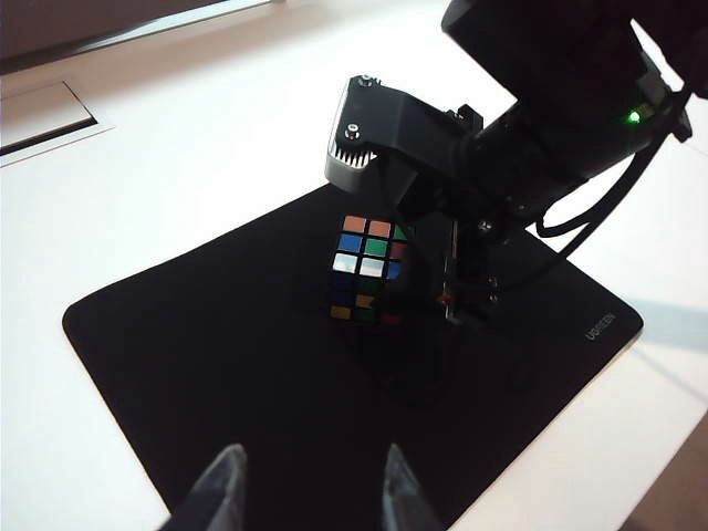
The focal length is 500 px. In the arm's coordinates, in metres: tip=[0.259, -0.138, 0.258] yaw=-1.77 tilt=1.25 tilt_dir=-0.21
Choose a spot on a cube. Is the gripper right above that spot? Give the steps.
Cube: pixel (365, 271)
Where the gripper would land: below the picture
Error right in the picture ~ 0.014 m
Error up in the picture ~ 0.199 m
Picture right, in the arm's axes = (cos(yaw), sin(yaw)) = (cos(-1.77), sin(-1.77)) = (-0.198, -0.980)
Picture up, in the arm's axes = (-sin(yaw), cos(yaw)) = (0.980, -0.198)
Move = error right * picture right + error up * picture up = 0.014 * (-0.198, -0.980) + 0.199 * (0.980, -0.198) = (0.192, -0.053) m
Target = tip + move = (0.259, -0.138) + (0.192, -0.053) = (0.451, -0.191) m
Distance to move = sqrt(0.192**2 + (-0.053)**2) = 0.199 m
Lined up (within 0.02 m)? 0.199 >= 0.02, so no
